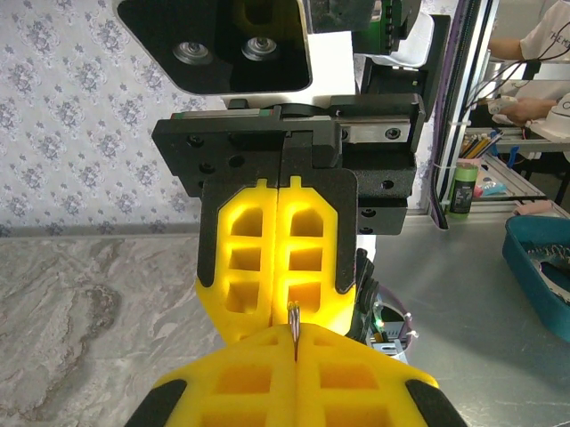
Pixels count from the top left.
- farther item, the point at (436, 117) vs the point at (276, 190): point at (436, 117)
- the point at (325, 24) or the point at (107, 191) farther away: point at (107, 191)
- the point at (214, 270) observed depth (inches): 4.4
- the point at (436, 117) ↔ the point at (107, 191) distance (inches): 26.6
